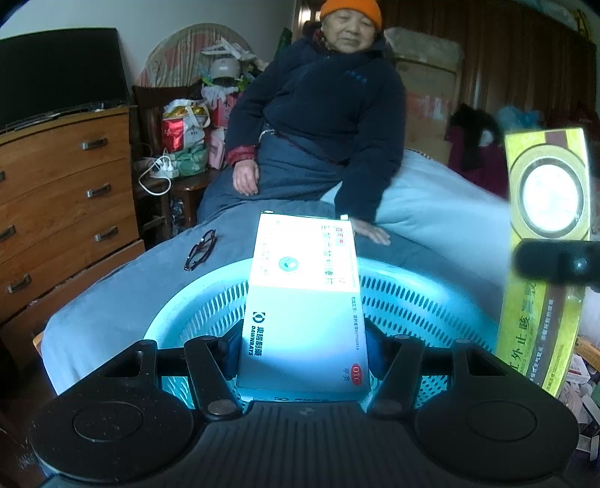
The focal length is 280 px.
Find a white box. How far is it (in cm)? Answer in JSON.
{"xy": [303, 336], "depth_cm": 11.6}
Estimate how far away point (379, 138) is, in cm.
74.7
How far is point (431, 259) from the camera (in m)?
0.655
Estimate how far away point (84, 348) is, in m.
0.293
